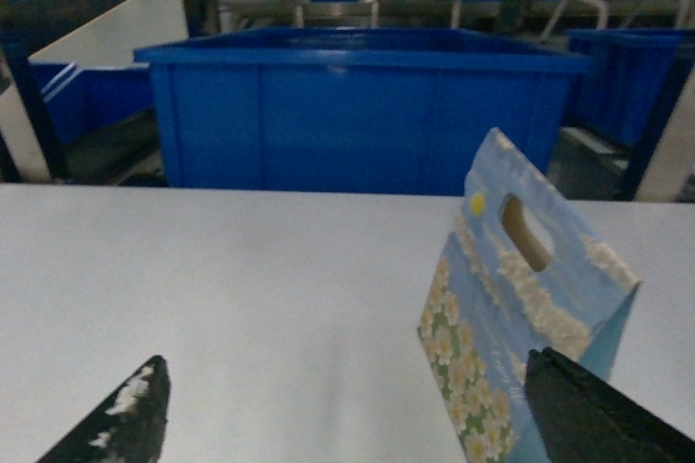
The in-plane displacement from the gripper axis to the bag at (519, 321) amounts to 0.091 m to the right and 0.073 m down.
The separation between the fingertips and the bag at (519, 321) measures 0.161 m.
